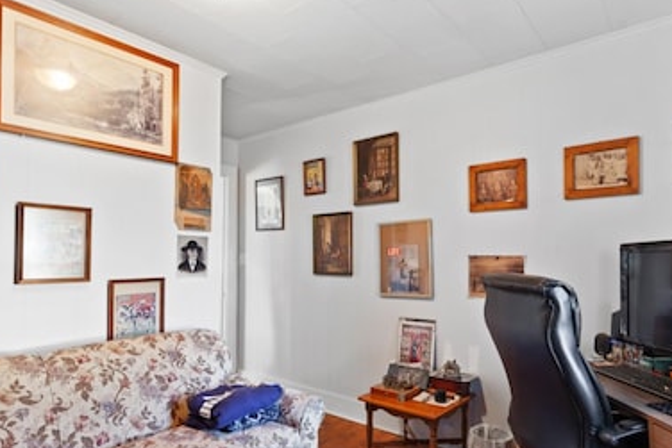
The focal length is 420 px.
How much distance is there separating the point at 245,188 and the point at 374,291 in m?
1.80

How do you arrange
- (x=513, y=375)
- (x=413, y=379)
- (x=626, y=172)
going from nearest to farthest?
(x=513, y=375)
(x=626, y=172)
(x=413, y=379)

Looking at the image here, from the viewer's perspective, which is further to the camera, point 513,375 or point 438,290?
point 438,290

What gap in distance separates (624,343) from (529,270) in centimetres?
64

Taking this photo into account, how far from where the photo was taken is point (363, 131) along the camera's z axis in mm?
3402

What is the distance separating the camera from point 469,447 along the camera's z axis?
2444 mm

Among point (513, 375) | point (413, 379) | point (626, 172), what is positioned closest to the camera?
point (513, 375)

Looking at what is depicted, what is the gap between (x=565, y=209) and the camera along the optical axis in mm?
2412

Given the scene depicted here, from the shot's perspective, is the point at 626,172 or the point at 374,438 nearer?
the point at 626,172

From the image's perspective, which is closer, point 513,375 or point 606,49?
point 513,375

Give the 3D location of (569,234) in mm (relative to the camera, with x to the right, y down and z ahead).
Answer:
(1360, 74, 2383)

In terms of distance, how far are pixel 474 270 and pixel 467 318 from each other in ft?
1.08

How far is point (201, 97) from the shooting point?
280cm

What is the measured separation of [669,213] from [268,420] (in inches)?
88.8

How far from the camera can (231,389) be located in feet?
6.65

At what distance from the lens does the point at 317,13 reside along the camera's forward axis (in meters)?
2.21

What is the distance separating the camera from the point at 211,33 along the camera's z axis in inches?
95.8

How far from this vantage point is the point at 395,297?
3114 mm

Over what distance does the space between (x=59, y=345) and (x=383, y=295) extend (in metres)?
2.03

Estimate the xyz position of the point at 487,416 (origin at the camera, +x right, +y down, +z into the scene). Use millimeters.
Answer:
(988, 1263, 2604)

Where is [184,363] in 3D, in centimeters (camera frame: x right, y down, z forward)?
(-77, 73, 218)

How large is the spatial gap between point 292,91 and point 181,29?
3.10 feet

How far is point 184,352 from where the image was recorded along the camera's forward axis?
7.30 ft
